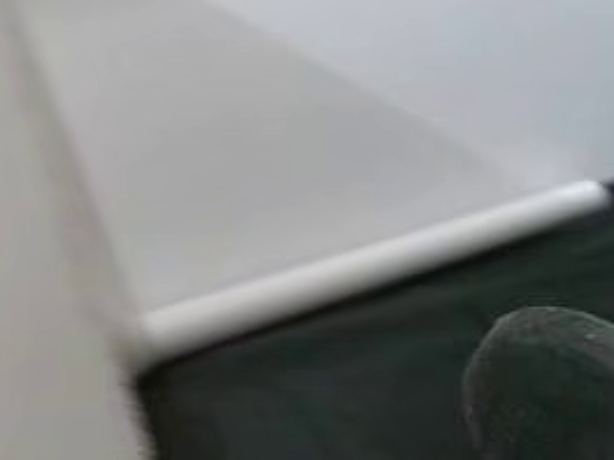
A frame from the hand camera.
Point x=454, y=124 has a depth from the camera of 75 cm.
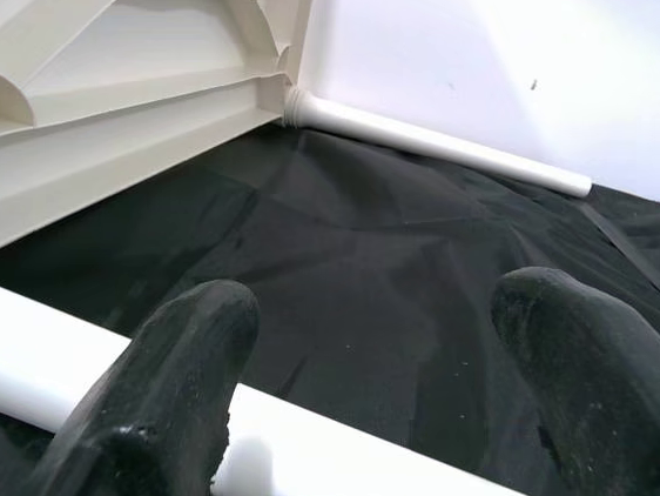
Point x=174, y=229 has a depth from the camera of 27 cm.
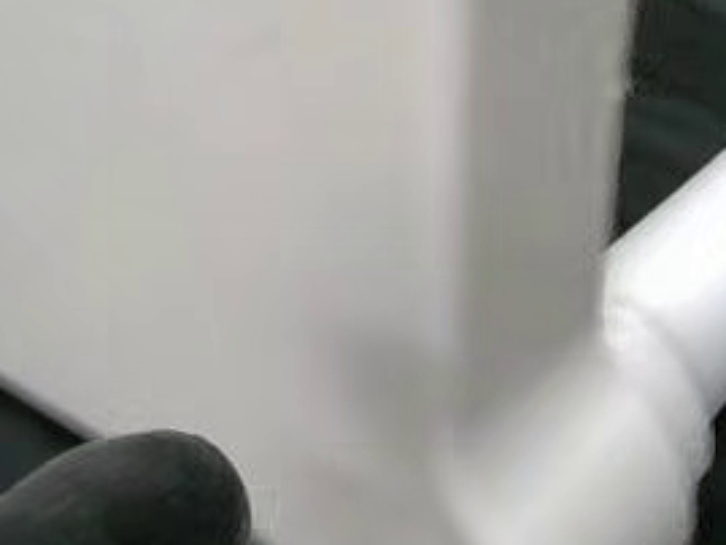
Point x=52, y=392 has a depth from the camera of 20 cm.
